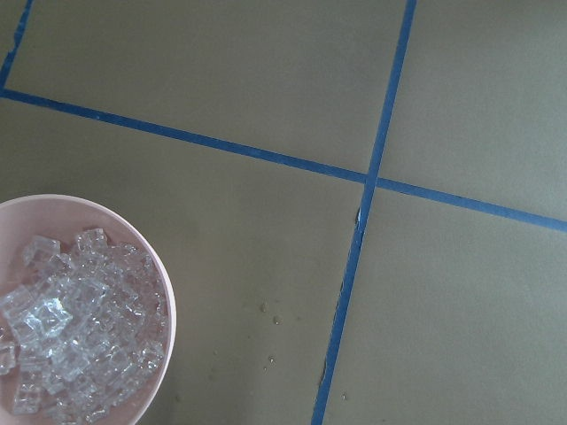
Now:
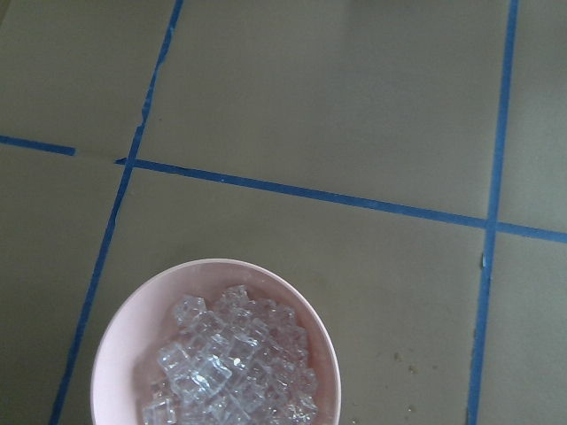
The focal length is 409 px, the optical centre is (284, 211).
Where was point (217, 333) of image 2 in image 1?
[67, 276]
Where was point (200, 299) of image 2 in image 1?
[54, 241]
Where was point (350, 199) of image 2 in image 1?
[231, 146]
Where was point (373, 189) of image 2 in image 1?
[256, 136]
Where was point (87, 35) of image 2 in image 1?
out of view
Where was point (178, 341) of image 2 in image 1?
[28, 284]
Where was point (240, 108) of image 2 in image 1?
[123, 40]
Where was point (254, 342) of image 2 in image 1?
[104, 286]
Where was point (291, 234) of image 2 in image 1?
[167, 178]
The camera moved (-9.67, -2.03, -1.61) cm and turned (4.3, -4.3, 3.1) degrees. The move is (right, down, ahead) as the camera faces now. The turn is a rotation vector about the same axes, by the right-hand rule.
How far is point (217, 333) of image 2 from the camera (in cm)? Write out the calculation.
Same point in image 1: (67, 276)
Lens distortion: small
Corrected for the turn = (67, 276) rotated by (-4.3, 4.3, -3.1) degrees = (106, 316)
Disparity in x = 106 - 217 = -111 px
Pixels from centre = 106 - 284 = -178 px
Depth = (focal length × move right - pixels from centre × move ahead) / disparity = (409 × (-9.67) - (-178) × (-1.61)) / (-111) = (-3955.03 - 286.58) / (-111) = -4241.61 / (-111) = 38.2 cm
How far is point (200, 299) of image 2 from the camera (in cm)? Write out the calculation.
Same point in image 1: (54, 241)
Lens distortion: small
Corrected for the turn = (54, 241) rotated by (-4.3, 4.3, -3.1) degrees = (94, 282)
Disparity in x = 94 - 200 = -106 px
Pixels from centre = 94 - 284 = -190 px
Depth = (focal length × move right - pixels from centre × move ahead) / disparity = (409 × (-9.67) - (-190) × (-1.61)) / (-106) = (-3955.03 - 305.9) / (-106) = -4260.93 / (-106) = 40.2 cm
